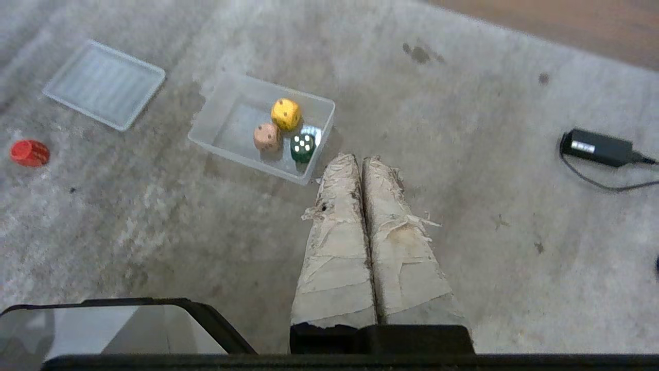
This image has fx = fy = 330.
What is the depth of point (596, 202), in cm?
64.7
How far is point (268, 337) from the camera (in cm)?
61.2
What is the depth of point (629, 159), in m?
0.646
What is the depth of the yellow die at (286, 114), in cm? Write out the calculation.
Actual size ≈ 6.4 cm
Endpoints: (272, 107), (299, 121)
Size in the image = sqrt((299 - 272)^2 + (121 - 107)^2) = 30 px
Depth = focal length * actual size / size in the image = 330 * 6.4 / 30 = 70.4 cm
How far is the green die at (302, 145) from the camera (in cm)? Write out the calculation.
Actual size ≈ 5.9 cm
Endpoints: (302, 134), (302, 163)
Size in the image = 163 - 134 = 29 px
Depth = focal length * actual size / size in the image = 330 * 5.9 / 29 = 67.1 cm
